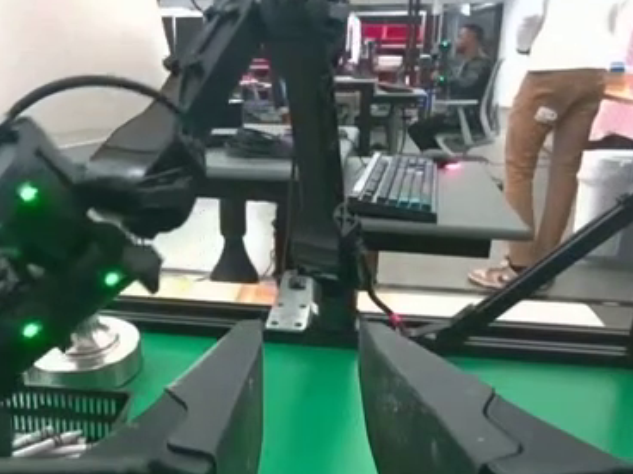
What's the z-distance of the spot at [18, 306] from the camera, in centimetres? Approximately 32.6 centimetres
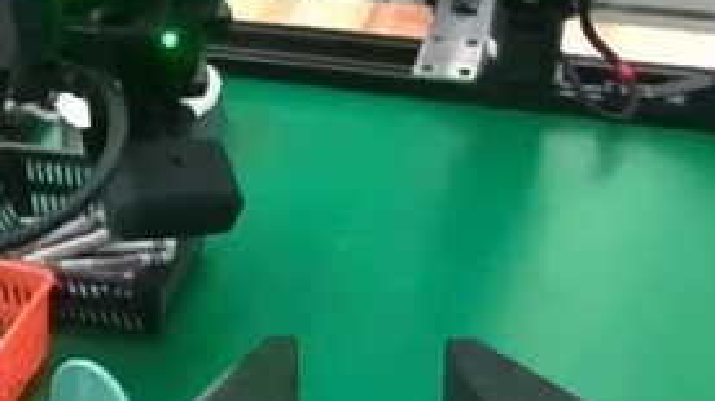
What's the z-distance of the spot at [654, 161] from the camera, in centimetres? Approximately 62.1 centimetres
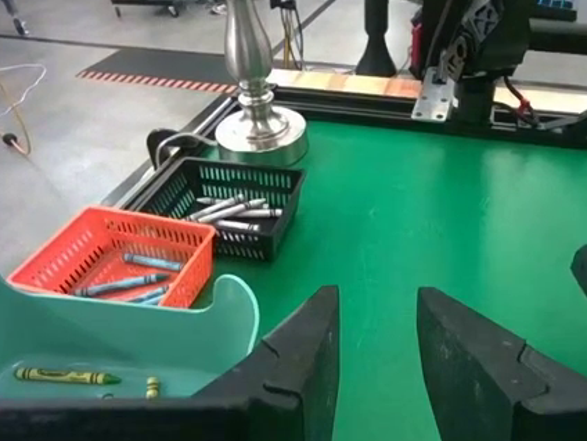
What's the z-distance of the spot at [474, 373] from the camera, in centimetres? Approximately 6.8 centimetres
